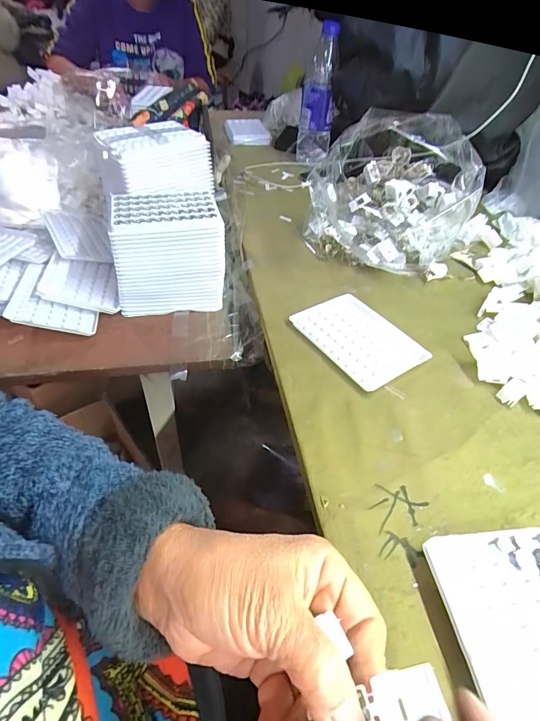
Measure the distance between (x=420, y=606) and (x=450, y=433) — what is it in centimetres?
14.8

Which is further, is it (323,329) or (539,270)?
(539,270)

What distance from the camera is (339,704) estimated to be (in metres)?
0.152

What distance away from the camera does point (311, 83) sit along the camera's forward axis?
2.343ft

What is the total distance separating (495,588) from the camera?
25.2cm

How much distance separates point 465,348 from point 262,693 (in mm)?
369

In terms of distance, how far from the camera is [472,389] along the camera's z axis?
388 mm

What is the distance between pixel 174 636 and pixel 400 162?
573 millimetres

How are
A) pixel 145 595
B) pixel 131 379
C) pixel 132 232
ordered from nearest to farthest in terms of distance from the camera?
pixel 145 595
pixel 132 232
pixel 131 379

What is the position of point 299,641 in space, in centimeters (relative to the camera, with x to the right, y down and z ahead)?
(1.2, 11.4, 15.9)

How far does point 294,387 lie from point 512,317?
0.916 feet

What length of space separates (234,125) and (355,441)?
0.879 metres

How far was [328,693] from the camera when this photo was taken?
0.150m

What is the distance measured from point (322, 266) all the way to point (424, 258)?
0.449 ft

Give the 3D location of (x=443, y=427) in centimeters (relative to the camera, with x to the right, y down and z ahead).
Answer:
(15.6, 6.0, 35.1)

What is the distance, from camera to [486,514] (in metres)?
0.298

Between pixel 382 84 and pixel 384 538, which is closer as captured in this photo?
pixel 384 538

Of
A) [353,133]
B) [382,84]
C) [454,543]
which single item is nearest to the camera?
[454,543]

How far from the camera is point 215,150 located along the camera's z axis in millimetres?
818

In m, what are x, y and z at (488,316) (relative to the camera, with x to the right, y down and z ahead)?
(0.260, -0.053, 0.465)

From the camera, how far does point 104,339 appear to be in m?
0.463

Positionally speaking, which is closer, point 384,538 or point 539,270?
point 384,538

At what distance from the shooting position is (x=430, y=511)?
0.976 ft
